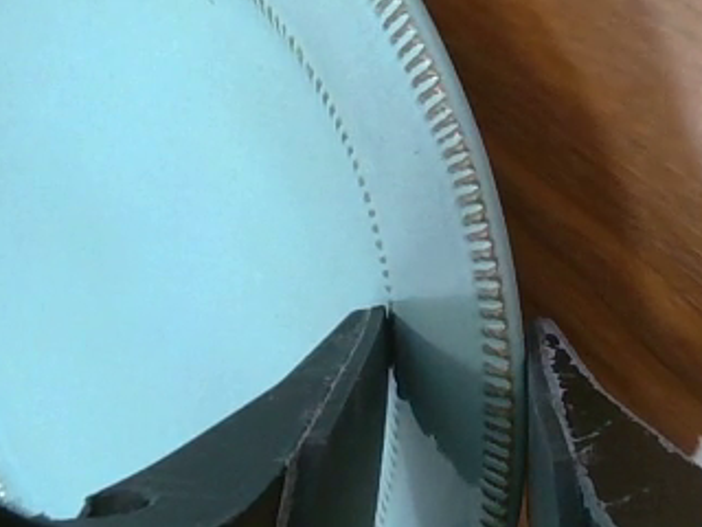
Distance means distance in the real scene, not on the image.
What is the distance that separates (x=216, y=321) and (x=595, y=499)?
12.8cm

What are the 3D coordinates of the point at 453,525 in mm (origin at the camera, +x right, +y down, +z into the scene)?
(17, 43, 142)

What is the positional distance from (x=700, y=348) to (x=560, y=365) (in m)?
0.050

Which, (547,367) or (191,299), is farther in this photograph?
(191,299)

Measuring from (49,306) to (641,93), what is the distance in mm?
155

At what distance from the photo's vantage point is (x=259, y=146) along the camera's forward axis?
0.558 ft

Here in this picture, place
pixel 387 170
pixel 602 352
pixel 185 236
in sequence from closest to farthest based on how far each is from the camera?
pixel 387 170 < pixel 602 352 < pixel 185 236

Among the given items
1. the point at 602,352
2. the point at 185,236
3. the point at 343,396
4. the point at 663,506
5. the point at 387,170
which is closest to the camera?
the point at 663,506

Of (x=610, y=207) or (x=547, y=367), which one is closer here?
(x=547, y=367)

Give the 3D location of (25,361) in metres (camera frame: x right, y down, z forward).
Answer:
(-0.082, 0.024, 0.238)

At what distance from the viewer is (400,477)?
151 millimetres

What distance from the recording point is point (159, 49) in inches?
7.14

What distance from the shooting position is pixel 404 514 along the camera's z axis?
15.2cm

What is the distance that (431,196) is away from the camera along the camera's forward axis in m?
0.132

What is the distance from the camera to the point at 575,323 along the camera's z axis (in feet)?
0.547

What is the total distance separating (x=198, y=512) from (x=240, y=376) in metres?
0.116

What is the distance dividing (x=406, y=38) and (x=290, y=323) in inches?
2.72

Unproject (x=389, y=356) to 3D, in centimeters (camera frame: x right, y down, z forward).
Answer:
(0.7, 1.5, 14.0)

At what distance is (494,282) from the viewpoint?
0.415ft

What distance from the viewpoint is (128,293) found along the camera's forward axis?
0.209 meters

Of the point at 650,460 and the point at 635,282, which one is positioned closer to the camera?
the point at 650,460

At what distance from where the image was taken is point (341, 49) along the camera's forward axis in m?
0.139

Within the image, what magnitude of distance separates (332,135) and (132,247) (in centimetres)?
7.0
